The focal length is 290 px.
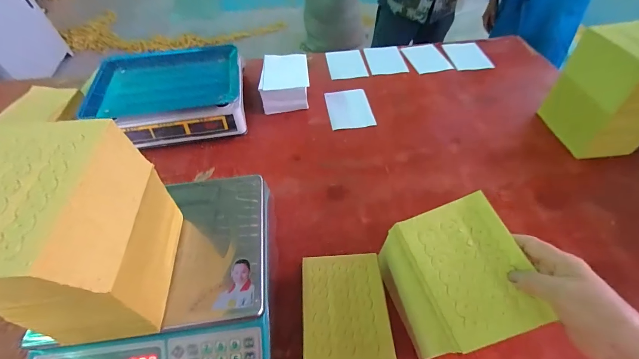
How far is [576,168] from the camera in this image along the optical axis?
60.2 cm

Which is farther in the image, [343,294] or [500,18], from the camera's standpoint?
[500,18]

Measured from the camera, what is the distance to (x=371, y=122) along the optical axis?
71.0 cm

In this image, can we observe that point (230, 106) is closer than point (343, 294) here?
No

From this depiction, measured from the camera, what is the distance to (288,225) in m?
0.535

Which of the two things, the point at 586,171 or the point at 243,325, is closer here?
the point at 243,325

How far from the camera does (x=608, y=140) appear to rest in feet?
1.897

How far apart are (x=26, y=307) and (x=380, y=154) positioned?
1.916 ft

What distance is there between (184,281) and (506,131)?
2.413 feet

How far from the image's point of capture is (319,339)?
1.272ft

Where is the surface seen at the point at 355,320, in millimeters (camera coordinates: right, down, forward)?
(49, 193, 401)

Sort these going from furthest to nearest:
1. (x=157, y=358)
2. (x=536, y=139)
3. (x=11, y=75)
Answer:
(x=11, y=75) → (x=536, y=139) → (x=157, y=358)

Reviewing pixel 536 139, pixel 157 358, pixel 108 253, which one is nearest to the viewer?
pixel 108 253

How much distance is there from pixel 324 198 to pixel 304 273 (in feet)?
0.568

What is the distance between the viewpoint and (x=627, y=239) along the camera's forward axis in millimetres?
508

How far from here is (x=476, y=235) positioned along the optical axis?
0.363 metres

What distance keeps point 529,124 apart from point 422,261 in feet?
1.804

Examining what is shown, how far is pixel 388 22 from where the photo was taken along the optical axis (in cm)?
147.7

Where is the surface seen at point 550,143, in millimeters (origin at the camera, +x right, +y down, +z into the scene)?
(515, -79, 648)

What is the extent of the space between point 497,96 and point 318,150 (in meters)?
0.513

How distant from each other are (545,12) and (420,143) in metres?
1.138

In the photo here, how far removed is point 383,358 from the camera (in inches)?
14.75

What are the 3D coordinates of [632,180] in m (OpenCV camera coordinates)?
(0.621, 0.001, 0.577)
